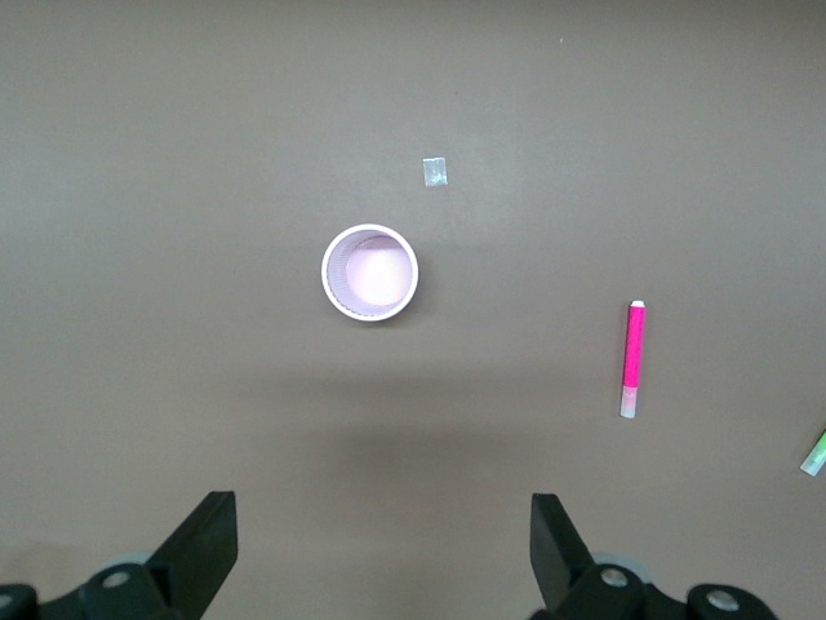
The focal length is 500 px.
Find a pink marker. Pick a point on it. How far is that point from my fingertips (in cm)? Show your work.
Where the fingertips would meet: at (385, 504), depth ≈ 16.4 cm
Pink marker: at (638, 309), depth ≈ 53.9 cm
Ahead = object depth − fingertip depth = 53.9 − 16.4 = 37.5 cm
Right of the fingertips ≈ 25.0 cm
Down from the fingertips ≈ -6.9 cm
Total distance = √(ahead² + right² + down²) = √(37.5² + 25.0² + (-6.9)²) = 45.6 cm
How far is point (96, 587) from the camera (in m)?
0.102
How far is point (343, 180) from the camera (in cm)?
53.8
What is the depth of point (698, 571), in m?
0.582
